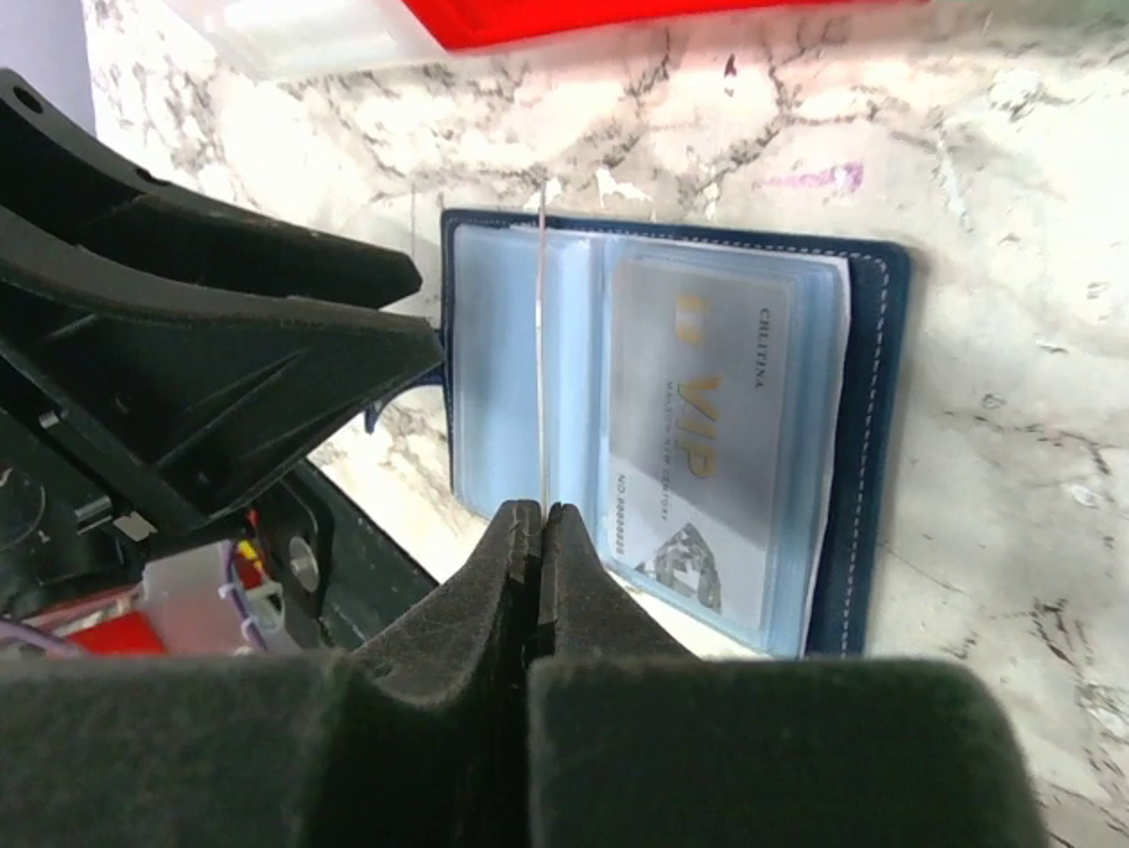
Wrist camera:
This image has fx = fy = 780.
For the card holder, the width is 9.9 centimetres.
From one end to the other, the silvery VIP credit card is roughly 8.6 centimetres.
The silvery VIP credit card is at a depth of 18.6 centimetres.
